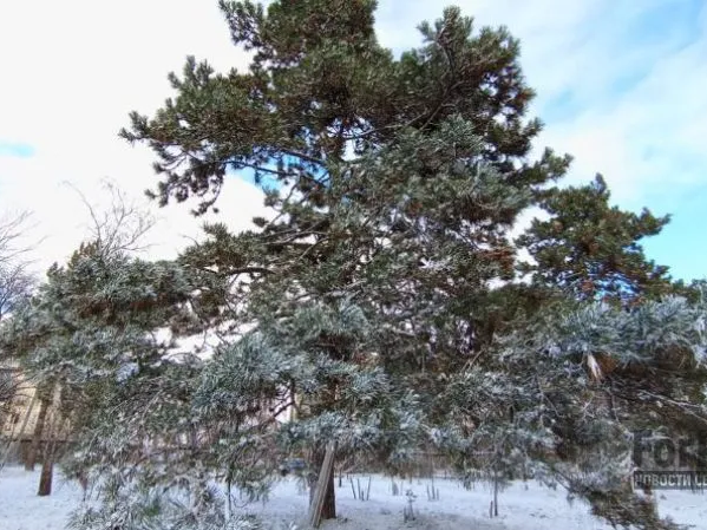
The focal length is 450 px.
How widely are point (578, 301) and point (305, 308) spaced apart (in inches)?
90.6

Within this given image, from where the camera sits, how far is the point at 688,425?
132 inches

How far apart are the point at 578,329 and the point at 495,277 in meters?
1.49

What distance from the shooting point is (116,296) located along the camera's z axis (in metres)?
3.46

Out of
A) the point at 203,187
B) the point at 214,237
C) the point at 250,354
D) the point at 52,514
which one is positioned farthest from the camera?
the point at 52,514

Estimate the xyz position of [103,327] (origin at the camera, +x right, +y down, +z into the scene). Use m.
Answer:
(-1.96, 0.49, 3.48)

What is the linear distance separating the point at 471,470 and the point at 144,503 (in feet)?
6.94

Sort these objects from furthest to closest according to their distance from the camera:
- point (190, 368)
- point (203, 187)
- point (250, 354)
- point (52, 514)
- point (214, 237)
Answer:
1. point (52, 514)
2. point (203, 187)
3. point (214, 237)
4. point (190, 368)
5. point (250, 354)

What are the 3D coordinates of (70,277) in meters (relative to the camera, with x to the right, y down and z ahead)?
(-2.27, 0.10, 3.55)

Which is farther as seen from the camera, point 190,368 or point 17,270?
point 17,270

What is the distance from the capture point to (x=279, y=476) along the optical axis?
9.12ft

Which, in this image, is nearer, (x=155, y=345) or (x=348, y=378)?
(x=348, y=378)

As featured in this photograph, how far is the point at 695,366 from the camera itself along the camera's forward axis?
2617 mm

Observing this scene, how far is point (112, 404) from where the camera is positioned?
338 centimetres

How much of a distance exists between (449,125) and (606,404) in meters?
2.65

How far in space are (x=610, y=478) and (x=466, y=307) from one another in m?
1.75

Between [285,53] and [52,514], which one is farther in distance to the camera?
[52,514]

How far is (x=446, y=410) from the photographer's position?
3412 mm

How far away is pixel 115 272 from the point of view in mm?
3530

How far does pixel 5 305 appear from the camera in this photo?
10022 mm

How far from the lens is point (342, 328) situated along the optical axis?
3200 mm

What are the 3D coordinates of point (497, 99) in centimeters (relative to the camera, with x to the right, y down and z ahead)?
(175, -201, 547)

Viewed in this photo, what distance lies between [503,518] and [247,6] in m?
10.2
